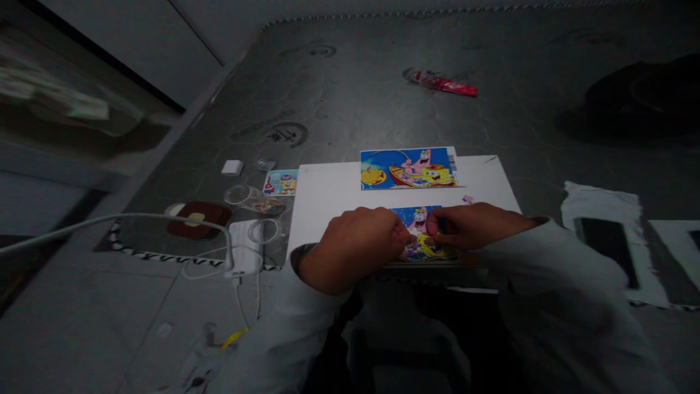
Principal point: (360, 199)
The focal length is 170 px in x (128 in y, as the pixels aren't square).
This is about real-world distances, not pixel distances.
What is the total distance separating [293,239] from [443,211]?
8.38 inches

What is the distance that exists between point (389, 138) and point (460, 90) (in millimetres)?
318

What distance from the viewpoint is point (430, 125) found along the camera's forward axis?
49.4 cm

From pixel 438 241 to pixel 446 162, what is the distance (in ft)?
0.57

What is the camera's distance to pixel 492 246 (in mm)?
144

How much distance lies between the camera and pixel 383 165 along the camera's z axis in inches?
11.52

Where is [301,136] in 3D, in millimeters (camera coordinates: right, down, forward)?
(-176, -250, 506)

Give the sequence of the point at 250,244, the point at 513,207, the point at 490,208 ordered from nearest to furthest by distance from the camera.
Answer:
1. the point at 490,208
2. the point at 513,207
3. the point at 250,244

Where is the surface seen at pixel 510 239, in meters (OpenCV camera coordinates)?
(0.120, 0.042, 0.135)

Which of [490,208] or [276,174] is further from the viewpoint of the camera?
[276,174]

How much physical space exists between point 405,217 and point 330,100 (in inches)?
23.51

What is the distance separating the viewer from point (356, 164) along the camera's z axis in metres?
0.30

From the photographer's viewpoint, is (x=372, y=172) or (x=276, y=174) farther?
(x=276, y=174)

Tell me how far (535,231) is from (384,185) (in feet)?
0.61

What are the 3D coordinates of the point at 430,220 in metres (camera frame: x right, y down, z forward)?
(0.097, 0.037, 0.235)

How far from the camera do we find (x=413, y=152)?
297 millimetres

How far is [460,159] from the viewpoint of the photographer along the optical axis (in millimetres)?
285

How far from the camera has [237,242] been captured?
0.36 metres

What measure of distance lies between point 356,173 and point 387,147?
0.799ft

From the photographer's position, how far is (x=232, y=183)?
0.45 m

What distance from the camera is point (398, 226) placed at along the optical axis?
0.22 metres

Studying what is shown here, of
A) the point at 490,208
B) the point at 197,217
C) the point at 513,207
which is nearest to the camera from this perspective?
the point at 490,208
